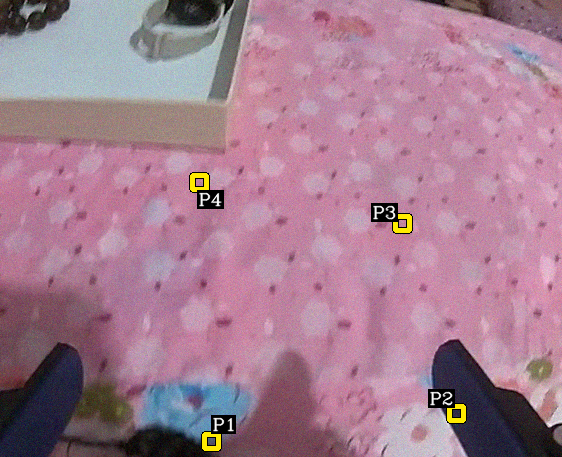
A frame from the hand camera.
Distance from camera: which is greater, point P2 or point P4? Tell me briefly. My answer is point P4.
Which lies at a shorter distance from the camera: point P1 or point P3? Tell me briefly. Going with point P1.
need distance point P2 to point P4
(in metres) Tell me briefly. Just about 0.182 m.
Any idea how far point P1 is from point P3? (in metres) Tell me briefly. Around 0.146 m.
